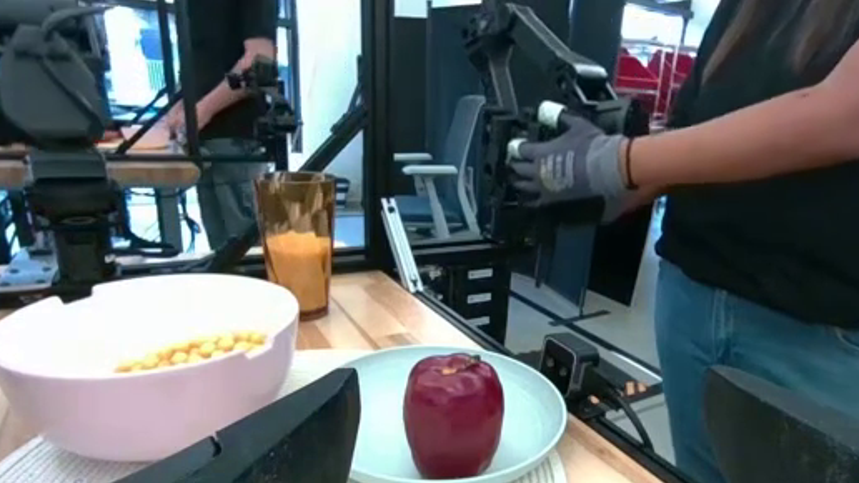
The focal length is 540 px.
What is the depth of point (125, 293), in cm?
42.8
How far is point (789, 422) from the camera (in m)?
0.080
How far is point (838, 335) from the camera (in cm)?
56.6
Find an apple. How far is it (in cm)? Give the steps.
Position in the image: (453, 395)
Opposite edges: (453, 355), (453, 478)
Apparent size = 478 - 355 = 123 px
True size ≈ 8.0 cm
Distance = focal length * true size / apparent size = 540 * 8.0 / 123 = 35.1 cm
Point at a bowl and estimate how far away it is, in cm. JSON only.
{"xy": [132, 417], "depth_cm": 31.1}
